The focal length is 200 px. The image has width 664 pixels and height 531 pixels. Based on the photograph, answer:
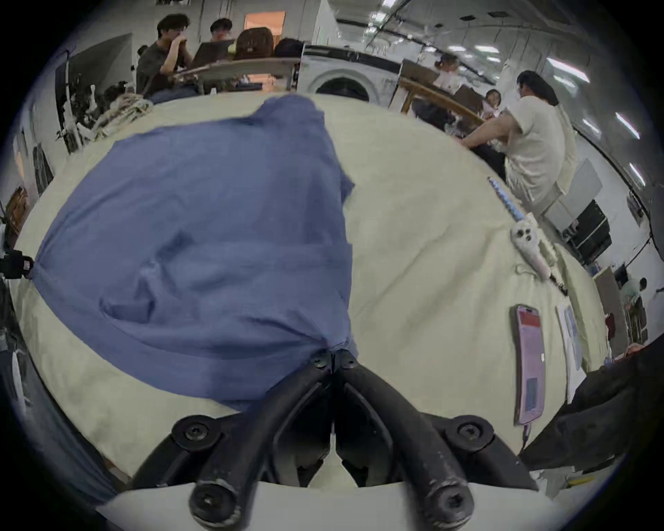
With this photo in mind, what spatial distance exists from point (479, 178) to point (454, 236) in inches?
14.12

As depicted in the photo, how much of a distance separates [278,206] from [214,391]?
0.17m

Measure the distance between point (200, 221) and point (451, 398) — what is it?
28.5 cm

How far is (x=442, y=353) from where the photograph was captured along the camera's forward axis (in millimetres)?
145

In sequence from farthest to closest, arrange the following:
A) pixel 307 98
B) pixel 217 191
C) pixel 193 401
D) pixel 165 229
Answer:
pixel 307 98
pixel 217 191
pixel 165 229
pixel 193 401

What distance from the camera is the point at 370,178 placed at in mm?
258

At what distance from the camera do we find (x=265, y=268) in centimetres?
14.1

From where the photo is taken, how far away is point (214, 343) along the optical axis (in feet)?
0.35

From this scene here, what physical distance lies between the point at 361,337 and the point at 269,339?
70mm

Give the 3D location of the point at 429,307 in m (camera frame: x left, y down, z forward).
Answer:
(-0.091, 0.039, 0.167)

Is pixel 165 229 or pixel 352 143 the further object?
pixel 352 143

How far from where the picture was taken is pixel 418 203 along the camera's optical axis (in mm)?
251

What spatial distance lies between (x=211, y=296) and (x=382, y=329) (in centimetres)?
13.2

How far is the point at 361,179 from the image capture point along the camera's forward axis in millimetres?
252

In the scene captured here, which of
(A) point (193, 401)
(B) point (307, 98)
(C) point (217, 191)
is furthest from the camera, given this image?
(B) point (307, 98)

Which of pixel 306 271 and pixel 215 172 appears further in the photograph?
pixel 215 172

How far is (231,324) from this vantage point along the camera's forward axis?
11.1cm

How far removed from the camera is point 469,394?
12.6 centimetres

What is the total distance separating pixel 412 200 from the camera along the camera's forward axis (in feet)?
0.82

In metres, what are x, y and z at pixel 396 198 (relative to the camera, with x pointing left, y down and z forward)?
(-0.086, -0.090, 0.245)

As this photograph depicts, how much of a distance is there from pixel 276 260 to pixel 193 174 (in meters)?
0.19

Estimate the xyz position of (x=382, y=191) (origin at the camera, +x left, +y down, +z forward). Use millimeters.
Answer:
(-68, -99, 247)
